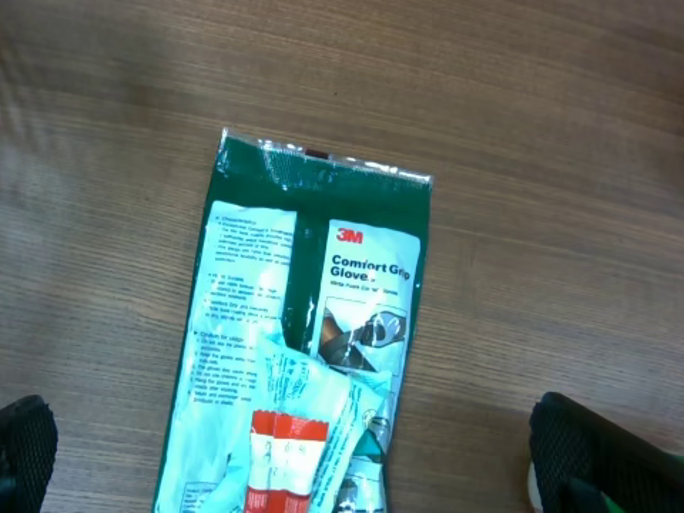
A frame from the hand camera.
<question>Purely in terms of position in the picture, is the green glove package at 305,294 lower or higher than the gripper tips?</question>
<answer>Higher.</answer>
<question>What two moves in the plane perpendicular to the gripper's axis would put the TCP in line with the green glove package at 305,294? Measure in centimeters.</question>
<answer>Right by 0.5 centimeters, down by 6.4 centimeters.</answer>
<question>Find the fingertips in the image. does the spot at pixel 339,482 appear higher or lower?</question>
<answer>Lower.</answer>
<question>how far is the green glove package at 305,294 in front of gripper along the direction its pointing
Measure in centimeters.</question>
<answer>Approx. 15.9 centimeters.</answer>
